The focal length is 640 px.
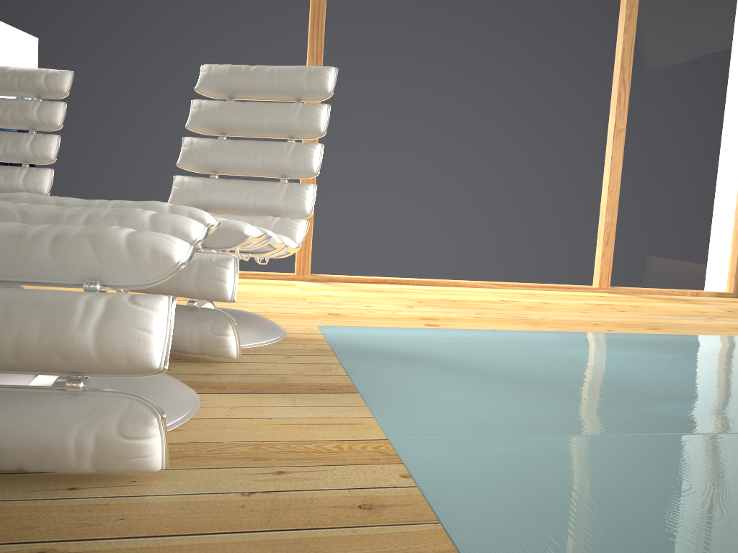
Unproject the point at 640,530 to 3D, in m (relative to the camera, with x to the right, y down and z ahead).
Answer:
(0.41, 0.41, 0.97)

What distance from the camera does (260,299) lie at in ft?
9.41

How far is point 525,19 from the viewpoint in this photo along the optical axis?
3.72 m

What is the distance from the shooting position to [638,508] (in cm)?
104

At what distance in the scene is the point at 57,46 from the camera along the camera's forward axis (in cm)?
323

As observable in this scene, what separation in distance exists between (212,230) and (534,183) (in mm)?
2796

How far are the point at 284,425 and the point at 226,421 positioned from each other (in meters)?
0.12

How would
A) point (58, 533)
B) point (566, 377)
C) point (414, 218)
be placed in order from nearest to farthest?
point (58, 533) → point (566, 377) → point (414, 218)

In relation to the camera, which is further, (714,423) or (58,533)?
(714,423)

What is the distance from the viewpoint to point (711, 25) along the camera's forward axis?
3.98 m

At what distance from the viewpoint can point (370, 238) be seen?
366 centimetres

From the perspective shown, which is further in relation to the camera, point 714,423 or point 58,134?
point 58,134

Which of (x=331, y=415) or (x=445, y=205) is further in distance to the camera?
(x=445, y=205)

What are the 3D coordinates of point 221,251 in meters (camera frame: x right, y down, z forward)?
(-0.47, -0.02, 2.04)

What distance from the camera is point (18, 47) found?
319cm

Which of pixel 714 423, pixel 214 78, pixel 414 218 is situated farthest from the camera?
pixel 414 218

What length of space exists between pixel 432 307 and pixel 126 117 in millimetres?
1867

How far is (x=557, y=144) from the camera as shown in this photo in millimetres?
3841

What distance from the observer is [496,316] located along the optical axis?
2829 mm

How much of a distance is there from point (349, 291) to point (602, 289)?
1.70 m

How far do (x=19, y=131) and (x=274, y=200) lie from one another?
1.78m

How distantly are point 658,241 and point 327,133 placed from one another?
220 cm

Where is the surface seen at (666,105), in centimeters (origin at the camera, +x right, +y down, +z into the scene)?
(185, -94, 397)
